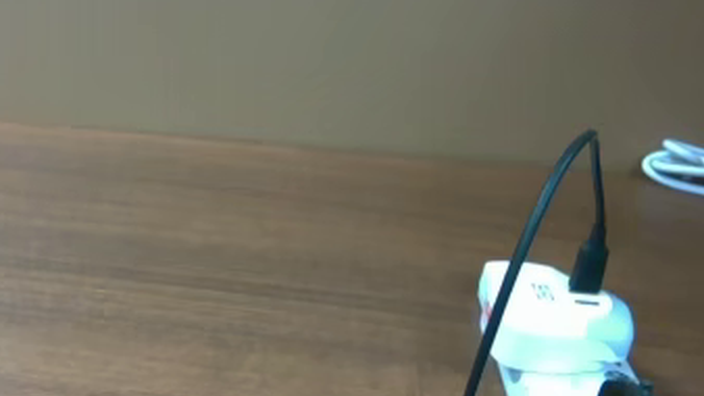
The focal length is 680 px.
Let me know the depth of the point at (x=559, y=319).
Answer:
I'd estimate 0.350 metres.
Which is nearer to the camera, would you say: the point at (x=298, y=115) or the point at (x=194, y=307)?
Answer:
The point at (x=194, y=307) is closer to the camera.
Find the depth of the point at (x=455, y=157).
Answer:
I'd say 0.650 metres.
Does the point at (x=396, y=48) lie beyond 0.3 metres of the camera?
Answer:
Yes
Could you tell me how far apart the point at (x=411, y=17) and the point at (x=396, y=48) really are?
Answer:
0.030 metres or so.
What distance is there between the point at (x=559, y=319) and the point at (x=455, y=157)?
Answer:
Around 0.316 metres.
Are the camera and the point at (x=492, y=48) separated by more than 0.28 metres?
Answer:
Yes
